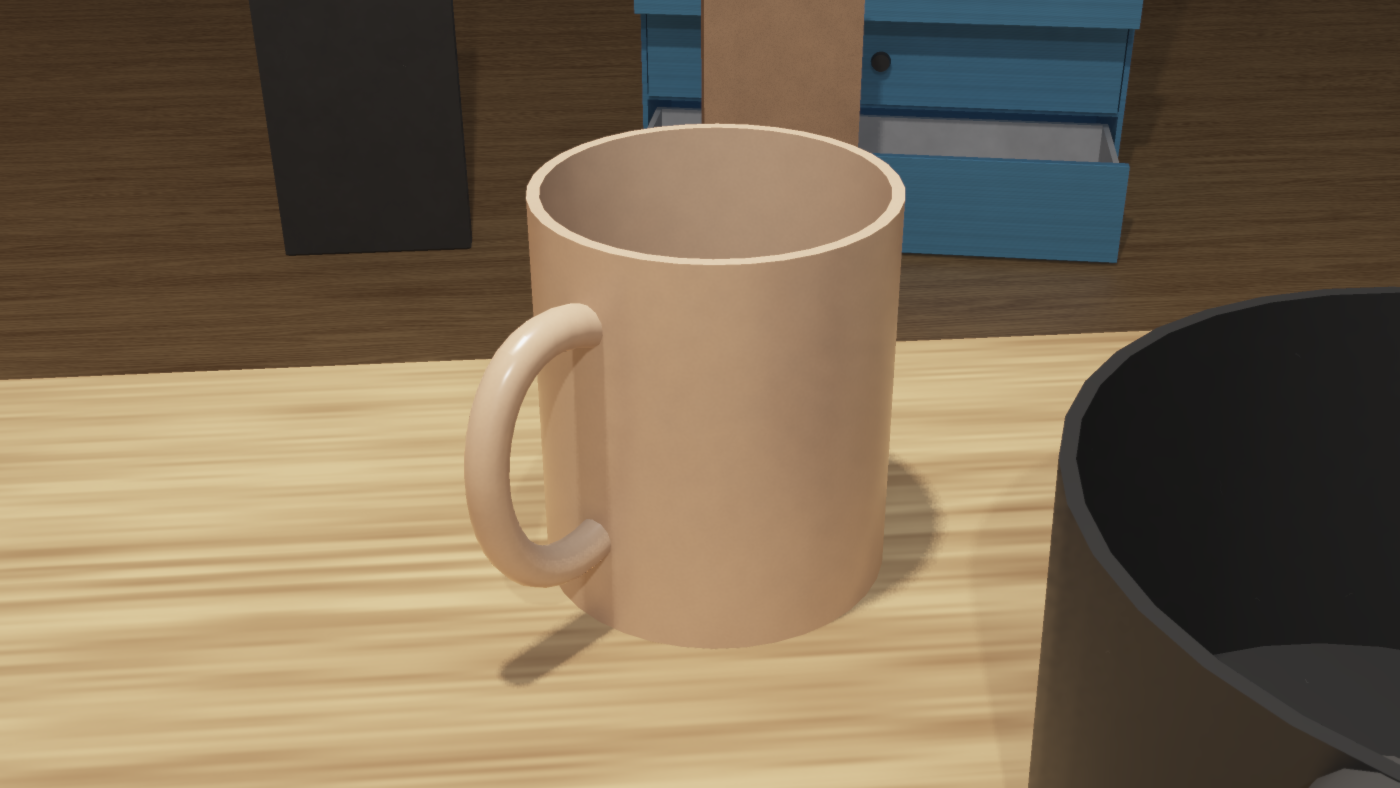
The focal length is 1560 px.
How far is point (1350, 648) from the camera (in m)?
0.370
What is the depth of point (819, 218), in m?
0.404
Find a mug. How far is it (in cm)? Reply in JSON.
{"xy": [701, 382], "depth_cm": 34.2}
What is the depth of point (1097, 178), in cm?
201.0
